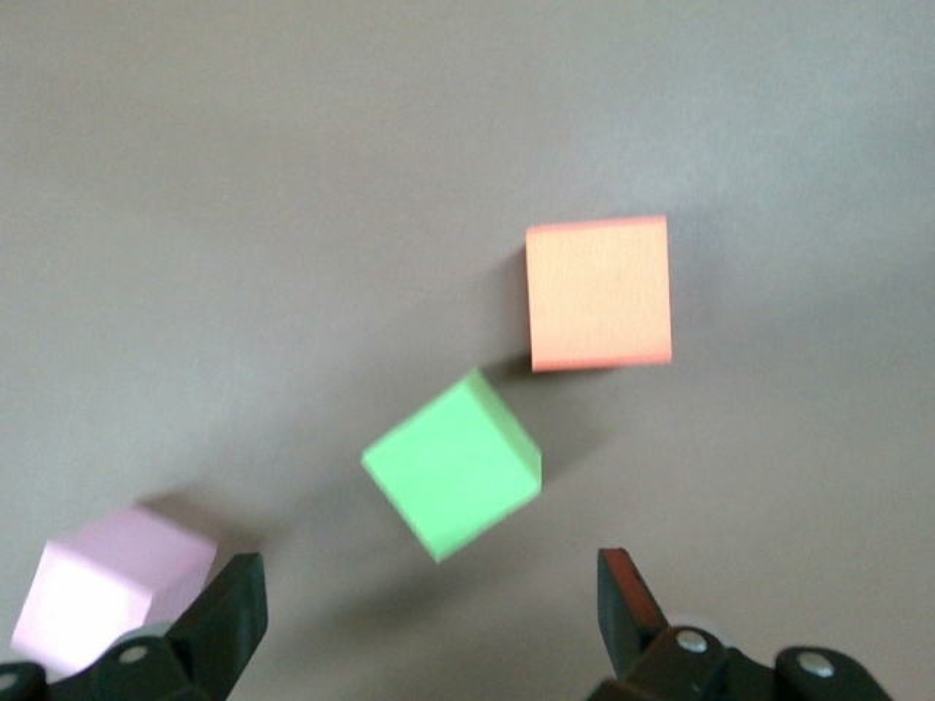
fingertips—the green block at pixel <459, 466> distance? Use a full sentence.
The gap between the jaw tips and the green block at pixel <459, 466> is about 8.6 centimeters.
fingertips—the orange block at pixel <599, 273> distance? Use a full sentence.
The gap between the jaw tips and the orange block at pixel <599, 273> is about 13.3 centimeters.
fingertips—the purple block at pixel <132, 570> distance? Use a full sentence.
The gap between the jaw tips and the purple block at pixel <132, 570> is about 21.6 centimeters.
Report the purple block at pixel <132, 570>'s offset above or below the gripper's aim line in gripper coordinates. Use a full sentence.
The TCP, moving up or down in the gripper frame to center on the purple block at pixel <132, 570>, needs to go 6.8 centimeters down.
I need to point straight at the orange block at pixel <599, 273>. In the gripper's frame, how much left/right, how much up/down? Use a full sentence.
In gripper coordinates, pointing the fingers straight at the orange block at pixel <599, 273> calls for a shift of 6.5 centimeters right and 8.4 centimeters up.
